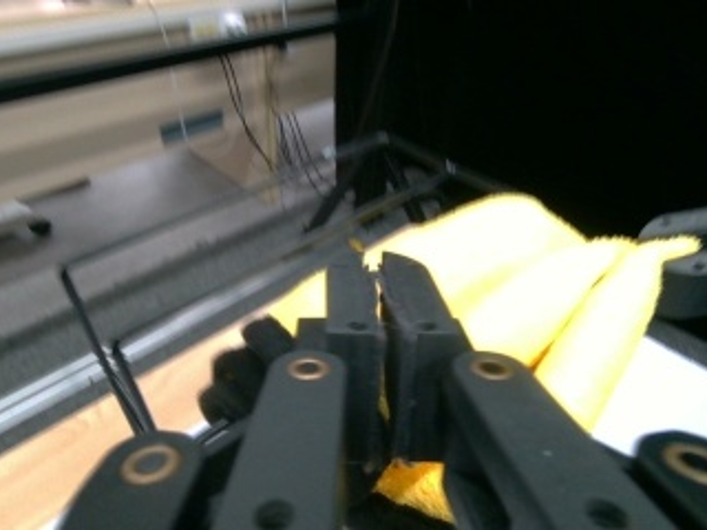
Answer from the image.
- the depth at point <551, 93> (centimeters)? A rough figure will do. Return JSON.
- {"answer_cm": 125}
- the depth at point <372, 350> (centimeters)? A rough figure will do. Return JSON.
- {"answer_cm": 8}
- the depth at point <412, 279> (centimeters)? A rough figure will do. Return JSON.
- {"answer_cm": 10}
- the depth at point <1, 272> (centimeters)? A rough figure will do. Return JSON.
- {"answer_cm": 141}
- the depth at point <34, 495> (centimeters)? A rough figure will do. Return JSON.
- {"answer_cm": 38}
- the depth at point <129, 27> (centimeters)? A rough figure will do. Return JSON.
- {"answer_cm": 113}
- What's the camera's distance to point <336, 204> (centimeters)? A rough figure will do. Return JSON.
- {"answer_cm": 147}
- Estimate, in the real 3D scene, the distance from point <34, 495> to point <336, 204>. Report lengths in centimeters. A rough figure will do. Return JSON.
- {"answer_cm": 117}
